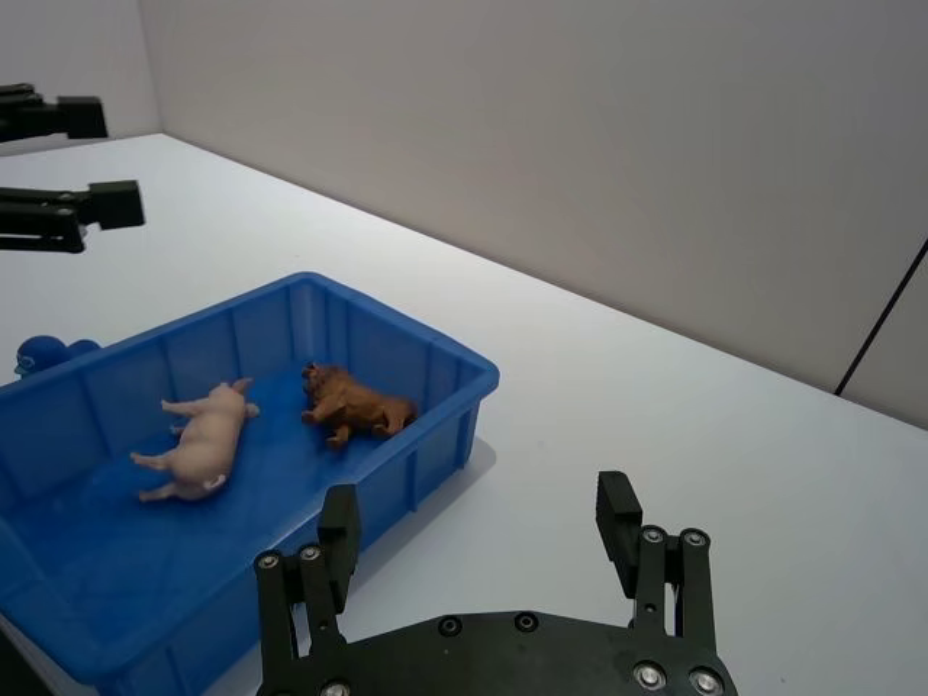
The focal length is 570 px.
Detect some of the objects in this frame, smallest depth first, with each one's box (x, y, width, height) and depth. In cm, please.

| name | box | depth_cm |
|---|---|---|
| blue plastic bin | [0, 274, 499, 422] | 27.7 |
| pink pig figurine | [130, 378, 130, 124] | 31.7 |
| blue toy | [14, 335, 86, 43] | 35.8 |
| brown animal figurine | [302, 362, 116, 88] | 36.6 |

